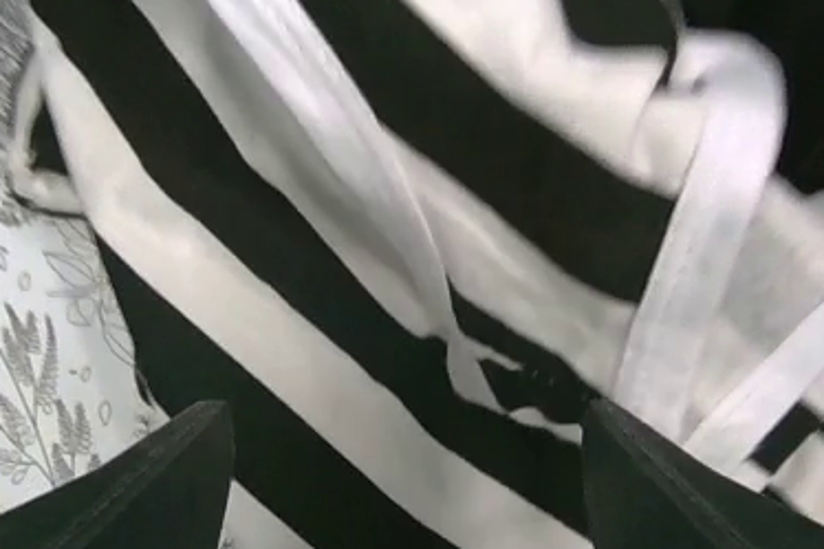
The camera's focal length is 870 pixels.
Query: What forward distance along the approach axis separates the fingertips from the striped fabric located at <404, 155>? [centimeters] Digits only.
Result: 3.5
